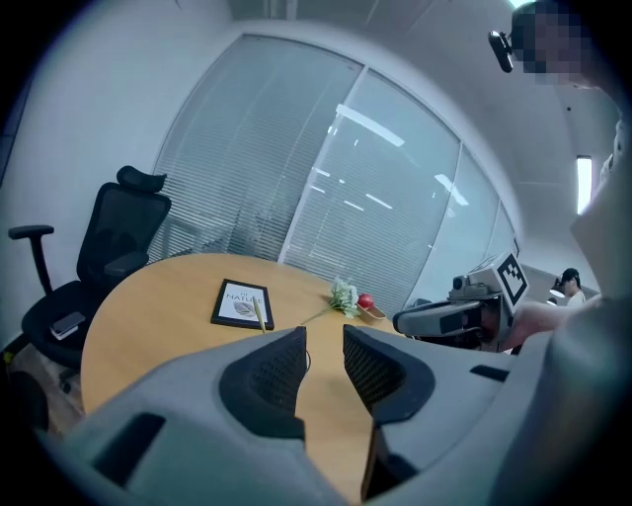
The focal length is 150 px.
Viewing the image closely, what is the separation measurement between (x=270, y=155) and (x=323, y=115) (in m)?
0.438

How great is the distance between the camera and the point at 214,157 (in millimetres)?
709

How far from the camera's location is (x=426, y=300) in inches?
43.98

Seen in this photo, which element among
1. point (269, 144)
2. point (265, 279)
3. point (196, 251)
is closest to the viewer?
point (265, 279)

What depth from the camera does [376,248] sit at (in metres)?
0.978

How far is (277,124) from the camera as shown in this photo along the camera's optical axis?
0.724 meters

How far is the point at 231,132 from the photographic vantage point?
2.255 feet

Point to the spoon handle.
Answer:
(258,313)

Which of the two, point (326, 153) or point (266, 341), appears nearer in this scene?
point (266, 341)

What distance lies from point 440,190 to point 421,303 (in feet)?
3.108

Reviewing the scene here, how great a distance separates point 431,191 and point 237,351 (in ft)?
4.504

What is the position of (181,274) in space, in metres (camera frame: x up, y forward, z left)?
(-0.065, 0.368, 0.435)

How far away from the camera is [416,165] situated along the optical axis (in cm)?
89.0

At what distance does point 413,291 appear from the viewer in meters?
1.100

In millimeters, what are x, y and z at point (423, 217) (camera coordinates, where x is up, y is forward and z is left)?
(271, 982, -783)

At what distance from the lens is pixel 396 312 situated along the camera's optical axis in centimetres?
112.3

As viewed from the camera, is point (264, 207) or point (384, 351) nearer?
point (384, 351)

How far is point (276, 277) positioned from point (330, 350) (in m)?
0.415
